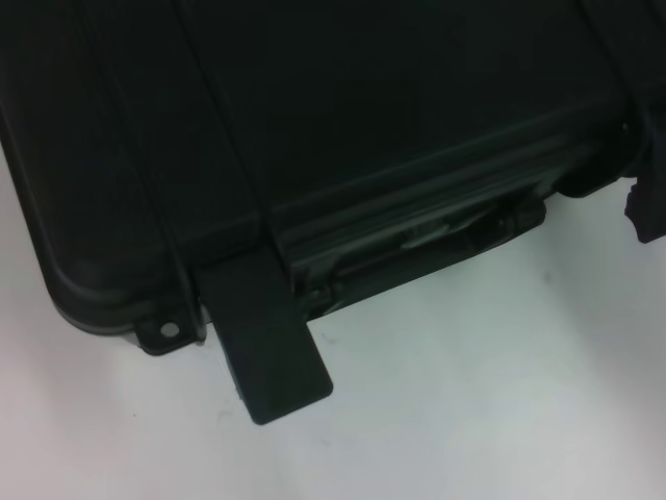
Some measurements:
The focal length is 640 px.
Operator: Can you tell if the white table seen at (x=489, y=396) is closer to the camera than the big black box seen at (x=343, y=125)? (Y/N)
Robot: N.
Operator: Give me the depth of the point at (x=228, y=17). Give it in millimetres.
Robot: 213 mm.
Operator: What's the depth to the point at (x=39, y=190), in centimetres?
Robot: 18.8 cm.
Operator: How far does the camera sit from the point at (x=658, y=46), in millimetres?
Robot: 229 mm.
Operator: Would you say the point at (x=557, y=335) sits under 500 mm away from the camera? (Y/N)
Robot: Y.
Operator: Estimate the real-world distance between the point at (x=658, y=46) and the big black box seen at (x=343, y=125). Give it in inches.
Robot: 4.7 in.
